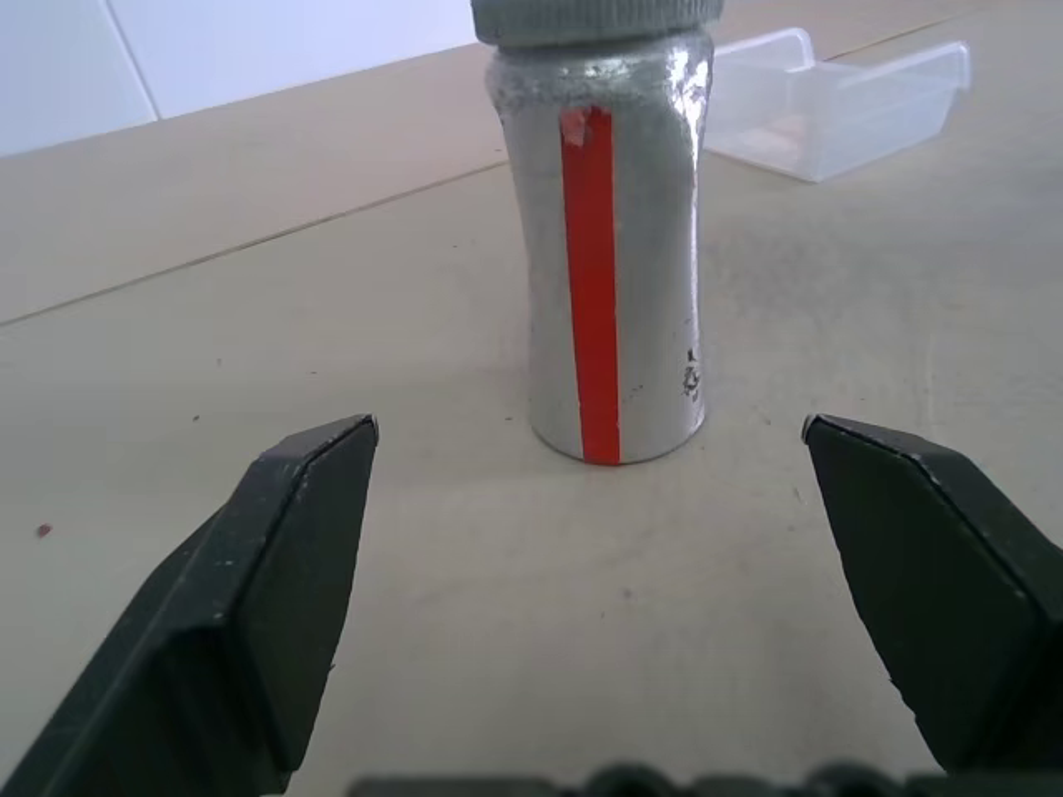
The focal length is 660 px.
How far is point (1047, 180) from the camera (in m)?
0.263
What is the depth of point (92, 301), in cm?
27.8
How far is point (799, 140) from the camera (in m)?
0.292
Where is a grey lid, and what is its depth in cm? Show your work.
Location: (507, 24)
Endpoints: (475, 23), (705, 23)
Span in the image = 705 − 475 = 230 px
Actual span ≈ 4.2 cm
Distance from the camera = focal length × actual span / span in the image = 660 × 4.2 / 230 = 12.1 cm
